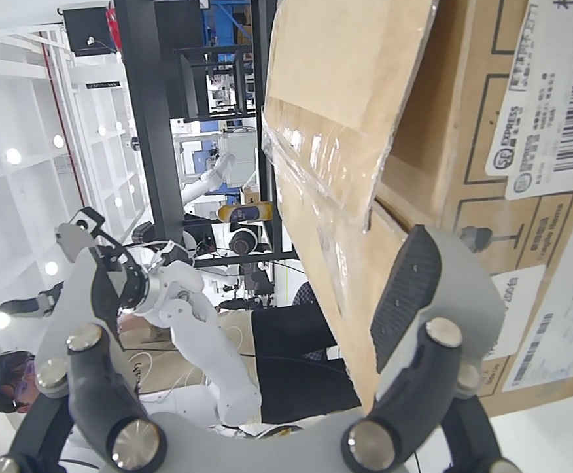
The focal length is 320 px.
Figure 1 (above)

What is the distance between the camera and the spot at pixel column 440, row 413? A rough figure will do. 7 cm.
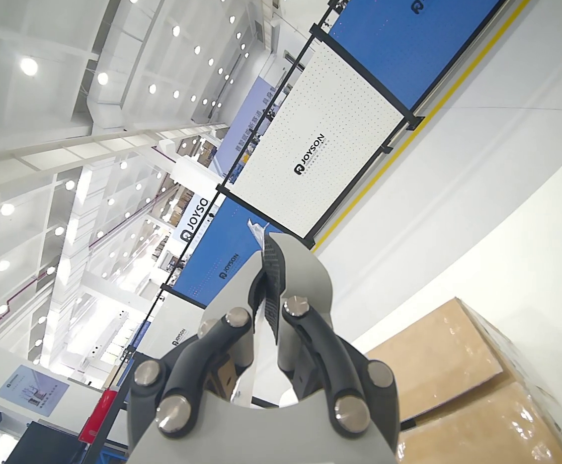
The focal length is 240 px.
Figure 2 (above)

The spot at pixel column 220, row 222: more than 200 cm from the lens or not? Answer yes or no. Yes.
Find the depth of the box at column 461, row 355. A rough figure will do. 25 cm.
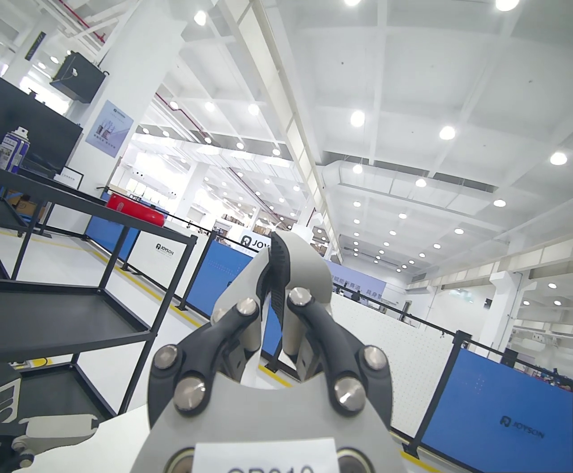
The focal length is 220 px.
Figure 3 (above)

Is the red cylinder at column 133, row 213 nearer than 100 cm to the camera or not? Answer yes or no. Yes.
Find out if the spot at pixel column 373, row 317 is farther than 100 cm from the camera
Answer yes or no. Yes.
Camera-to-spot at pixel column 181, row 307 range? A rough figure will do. 285 cm.
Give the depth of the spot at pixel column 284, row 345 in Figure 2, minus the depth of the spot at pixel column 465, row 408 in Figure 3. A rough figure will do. -157 cm.
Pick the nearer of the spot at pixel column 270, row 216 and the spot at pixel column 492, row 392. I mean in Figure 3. The spot at pixel column 492, row 392.
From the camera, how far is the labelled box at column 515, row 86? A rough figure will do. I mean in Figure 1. 10 cm.
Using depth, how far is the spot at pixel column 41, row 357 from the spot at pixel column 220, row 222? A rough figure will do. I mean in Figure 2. 606 cm.
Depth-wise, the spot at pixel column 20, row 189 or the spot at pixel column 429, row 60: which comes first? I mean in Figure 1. The spot at pixel column 429, row 60.
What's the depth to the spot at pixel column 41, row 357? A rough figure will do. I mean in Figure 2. 491 cm.
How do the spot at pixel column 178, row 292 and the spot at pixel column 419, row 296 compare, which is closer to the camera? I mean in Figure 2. The spot at pixel column 419, row 296.
